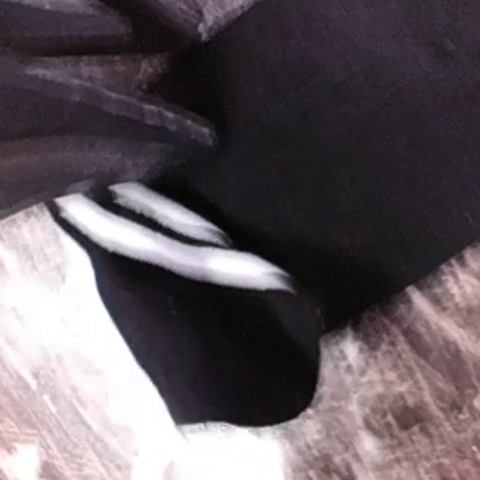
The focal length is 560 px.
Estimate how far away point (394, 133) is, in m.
0.113
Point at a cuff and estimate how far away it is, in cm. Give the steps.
Position in the image: (218, 338)
Endpoints: (147, 194), (277, 422)
Size in pixels = sqrt((277 - 147)**2 + (422 - 194)**2) = 262 px
True size ~ 5.9 cm
Distance = focal length * true size / size in pixels = 560 * 5.9 / 262 = 12.6 cm
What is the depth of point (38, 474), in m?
0.139
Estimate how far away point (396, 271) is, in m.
0.114
